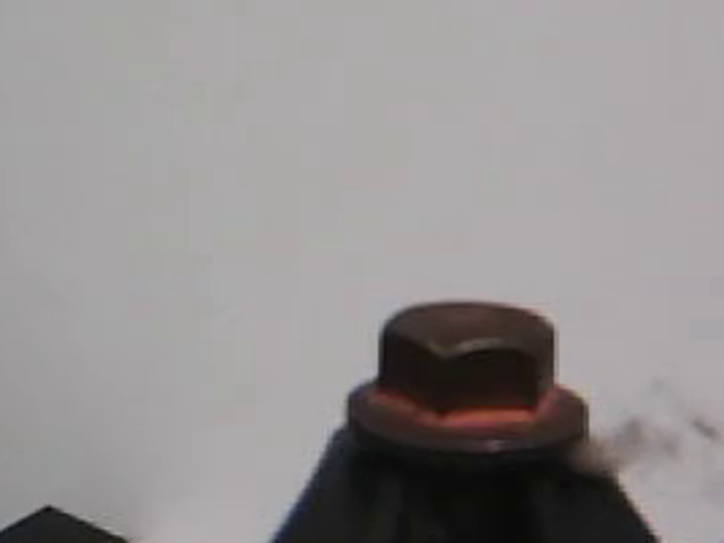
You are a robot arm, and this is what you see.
Along the viewing direction, how far away is point <476, 506>? Reply in plain English. -> From the lens, point <476, 506> is about 10.4 cm away.
When you look at this picture and think about how far things are from the camera, which would you say is nearer, point <584, 68> or point <14, 217>? Reply in plain English. -> For point <584, 68> versus point <14, 217>, closer to the camera is point <584, 68>.
Report the depth value at point <647, 109>. Reply in plain English. -> Measured from the camera, point <647, 109> is 60.3 cm away.
Need depth of point <625, 312> from the camera. Reply in plain English. -> In this image, the depth of point <625, 312> is roughly 64.3 cm.
What's the camera depth reading for point <649, 252>? Reply in plain English. -> Measured from the camera, point <649, 252> is 62.6 cm away.
